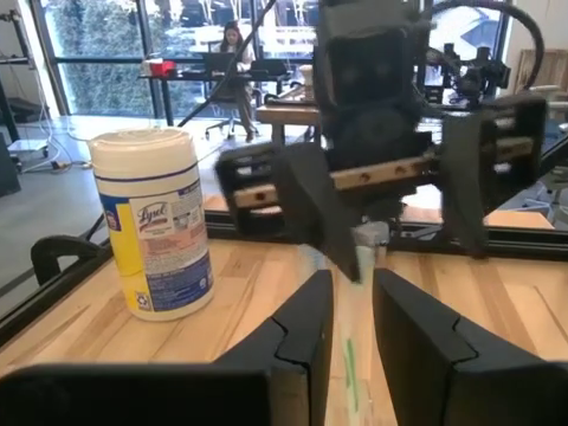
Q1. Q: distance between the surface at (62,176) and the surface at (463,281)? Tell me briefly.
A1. Estimated: 393.7 cm.

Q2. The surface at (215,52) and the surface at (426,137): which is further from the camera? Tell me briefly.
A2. The surface at (215,52) sits farther back.

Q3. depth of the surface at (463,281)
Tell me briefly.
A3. About 51.9 cm.

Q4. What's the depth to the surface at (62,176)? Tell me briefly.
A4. 370.4 cm, roughly.

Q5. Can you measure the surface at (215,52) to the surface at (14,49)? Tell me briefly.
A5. Close to 189.0 cm.

